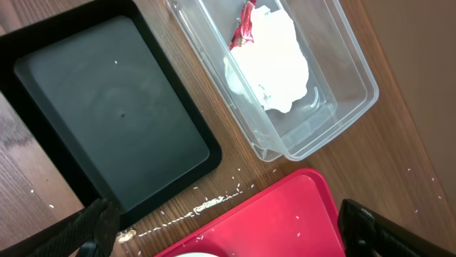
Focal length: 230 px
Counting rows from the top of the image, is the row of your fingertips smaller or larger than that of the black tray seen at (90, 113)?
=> larger
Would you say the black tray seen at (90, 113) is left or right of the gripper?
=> left
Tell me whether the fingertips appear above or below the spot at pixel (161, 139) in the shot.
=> below
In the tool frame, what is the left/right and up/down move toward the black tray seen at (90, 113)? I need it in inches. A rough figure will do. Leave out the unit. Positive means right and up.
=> -8, -2
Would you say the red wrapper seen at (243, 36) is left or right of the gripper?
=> right
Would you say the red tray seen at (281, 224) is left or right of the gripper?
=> right
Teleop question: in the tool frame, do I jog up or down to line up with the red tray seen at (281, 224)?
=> down
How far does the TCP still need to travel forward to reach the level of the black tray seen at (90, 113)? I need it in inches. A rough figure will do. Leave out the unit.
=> 9
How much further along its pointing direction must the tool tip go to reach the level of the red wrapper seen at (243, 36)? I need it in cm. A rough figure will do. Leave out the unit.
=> 32
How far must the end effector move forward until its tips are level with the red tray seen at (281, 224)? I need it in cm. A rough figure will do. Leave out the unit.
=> 22
